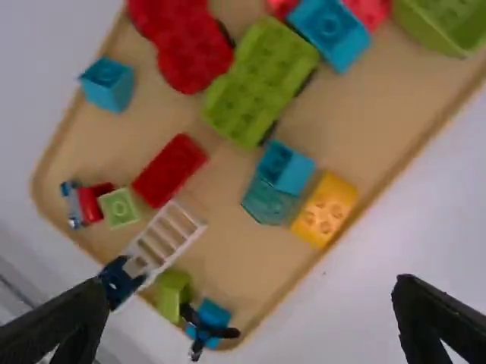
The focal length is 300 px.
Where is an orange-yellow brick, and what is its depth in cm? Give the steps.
Location: (324, 210)
Edges: (305, 241), (345, 181)
Size in pixels = sqrt((345 - 305)^2 + (241 - 181)^2) = 72 px
Physical size ≈ 6.1 cm
Distance from the camera = focal length * physical size / size in pixels = 300 * 6.1 / 72 = 25.4 cm
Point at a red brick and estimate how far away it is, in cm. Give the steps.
Location: (168, 170)
Edges: (142, 199), (196, 143)
Size in pixels = sqrt((196 - 142)^2 + (199 - 143)^2) = 78 px
Physical size ≈ 6.9 cm
Distance from the camera = focal length * physical size / size in pixels = 300 * 6.9 / 78 = 26.5 cm
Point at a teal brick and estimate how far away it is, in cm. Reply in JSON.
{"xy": [279, 177], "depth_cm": 23.0}
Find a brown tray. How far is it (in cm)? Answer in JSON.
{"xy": [235, 258], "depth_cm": 28.5}
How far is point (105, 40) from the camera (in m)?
0.266
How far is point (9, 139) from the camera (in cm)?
31.0
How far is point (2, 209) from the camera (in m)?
0.327
